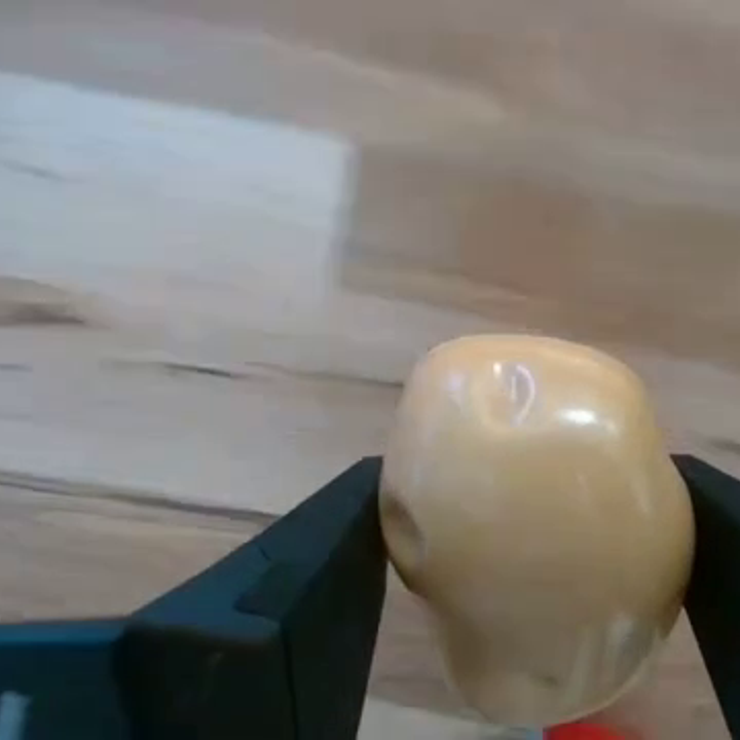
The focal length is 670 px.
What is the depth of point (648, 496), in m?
0.086
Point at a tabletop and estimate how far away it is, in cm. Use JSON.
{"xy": [48, 268], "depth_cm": 15.3}
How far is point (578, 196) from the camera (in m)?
0.144
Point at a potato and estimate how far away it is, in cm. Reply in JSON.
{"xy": [537, 523], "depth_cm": 8.4}
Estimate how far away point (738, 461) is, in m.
0.151
